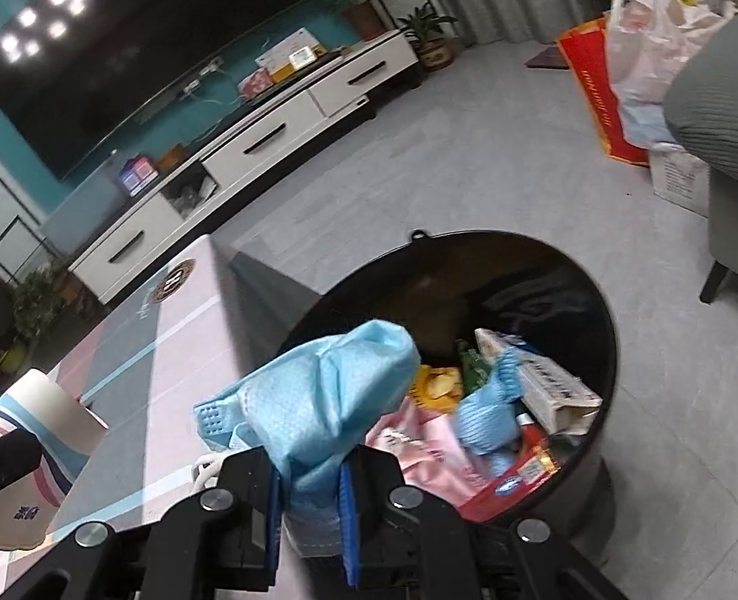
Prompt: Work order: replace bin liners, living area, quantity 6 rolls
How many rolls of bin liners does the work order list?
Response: The work order lists 6 rolls of bin liners.

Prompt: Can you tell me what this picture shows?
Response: A black gripper holds a crumpled light blue face mask beside a round black bin of rubbish, with a striped tablecloth, a white TV cabinet and a grey floor around it.

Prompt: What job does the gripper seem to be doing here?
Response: Throwing away a used face mask

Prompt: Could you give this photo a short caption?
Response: Gripper holding a crumpled item in a living room

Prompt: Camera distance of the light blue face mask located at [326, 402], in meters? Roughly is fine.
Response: The light blue face mask located at [326, 402] sits about 0.10 meters away.

